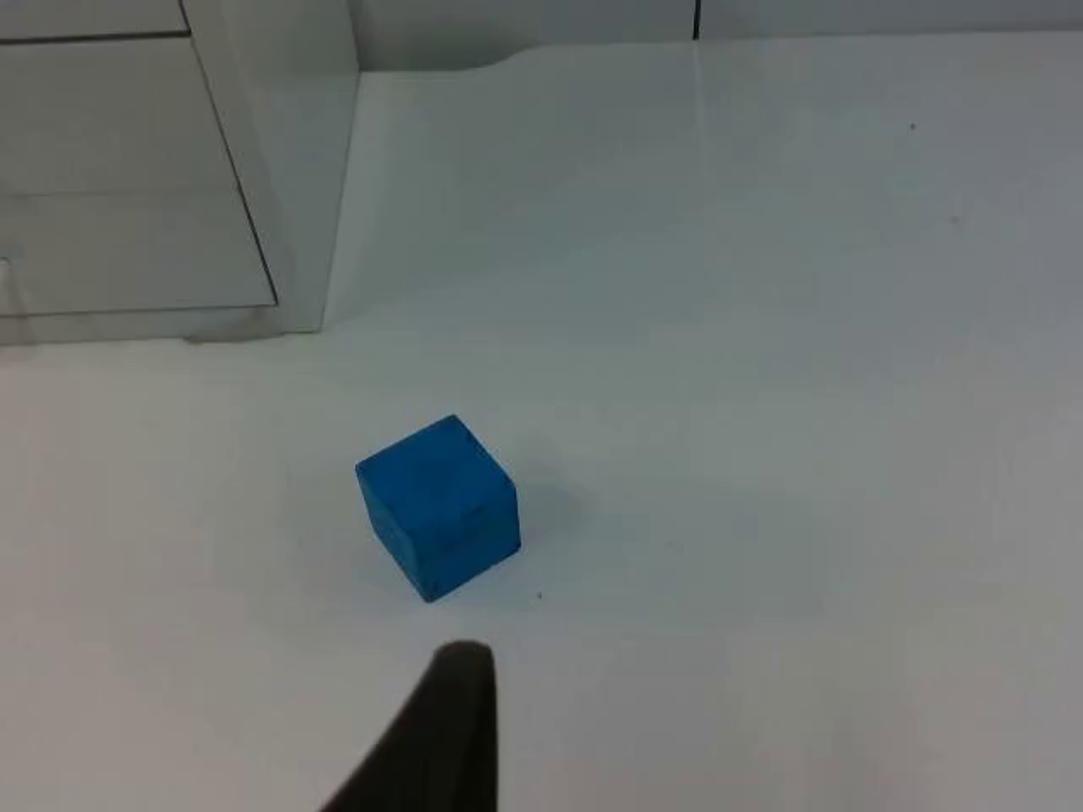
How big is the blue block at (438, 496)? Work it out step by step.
Actual span ~ 6.7 cm
Edges: (403, 439), (483, 571)
Span in the image = sqrt((483 - 403)**2 + (571 - 439)**2) = 154 px
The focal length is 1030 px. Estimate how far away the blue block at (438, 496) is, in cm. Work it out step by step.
Depth = focal length * actual span / span in the image = 1030 * 6.7 / 154 = 44.8 cm
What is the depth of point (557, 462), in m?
0.490
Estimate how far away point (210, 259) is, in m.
0.509
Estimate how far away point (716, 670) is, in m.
0.419
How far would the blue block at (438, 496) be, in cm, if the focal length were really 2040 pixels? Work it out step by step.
Depth = focal length * actual span / span in the image = 2040 * 6.7 / 154 = 88.8 cm
